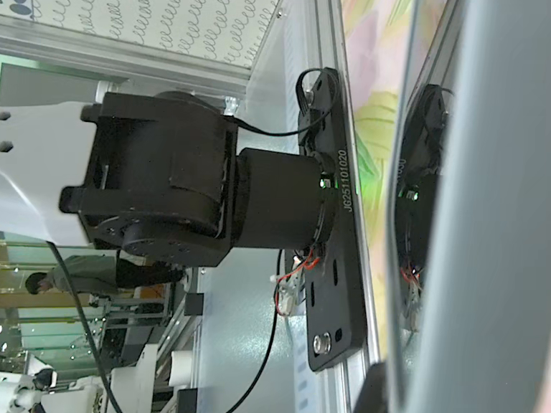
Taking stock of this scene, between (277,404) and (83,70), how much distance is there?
1.597ft

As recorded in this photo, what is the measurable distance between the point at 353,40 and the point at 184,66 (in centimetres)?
38.7

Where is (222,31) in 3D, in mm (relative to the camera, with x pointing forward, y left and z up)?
(645, 67, 216)

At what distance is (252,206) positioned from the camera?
32.5 centimetres

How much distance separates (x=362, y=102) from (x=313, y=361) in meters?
0.163

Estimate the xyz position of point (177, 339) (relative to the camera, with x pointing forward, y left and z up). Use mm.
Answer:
(881, 140, -188)

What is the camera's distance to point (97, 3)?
0.613 m

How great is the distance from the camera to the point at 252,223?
32.9 cm

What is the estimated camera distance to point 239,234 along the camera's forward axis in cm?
33.1

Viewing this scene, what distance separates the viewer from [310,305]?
35.5 centimetres

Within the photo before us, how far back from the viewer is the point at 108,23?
641 millimetres

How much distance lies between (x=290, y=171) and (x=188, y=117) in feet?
0.242

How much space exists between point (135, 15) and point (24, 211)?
1.332 feet

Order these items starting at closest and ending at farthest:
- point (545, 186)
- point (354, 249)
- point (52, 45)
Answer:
point (545, 186) < point (354, 249) < point (52, 45)

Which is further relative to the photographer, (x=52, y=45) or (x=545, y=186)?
(x=52, y=45)

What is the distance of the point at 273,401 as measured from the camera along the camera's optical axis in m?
0.434

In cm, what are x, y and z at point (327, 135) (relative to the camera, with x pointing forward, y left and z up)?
(36.0, -4.0, 5.0)

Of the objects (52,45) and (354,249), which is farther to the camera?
(52,45)

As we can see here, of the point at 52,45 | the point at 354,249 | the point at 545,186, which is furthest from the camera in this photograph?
the point at 52,45

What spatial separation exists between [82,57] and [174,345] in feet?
1.508

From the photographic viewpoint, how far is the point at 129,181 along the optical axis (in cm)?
29.6

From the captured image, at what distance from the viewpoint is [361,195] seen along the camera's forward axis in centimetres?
31.5
